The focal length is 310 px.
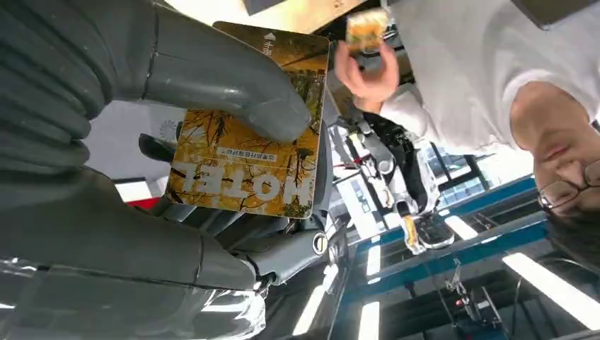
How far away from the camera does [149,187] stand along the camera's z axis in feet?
13.030
